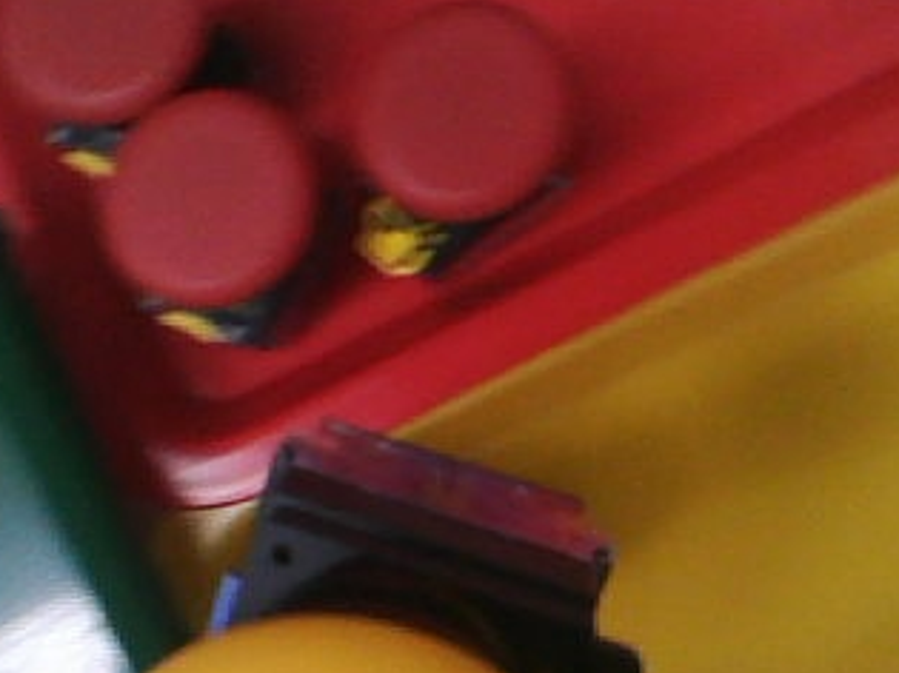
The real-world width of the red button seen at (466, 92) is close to 3.7 cm.
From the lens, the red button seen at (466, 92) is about 24.2 cm away.
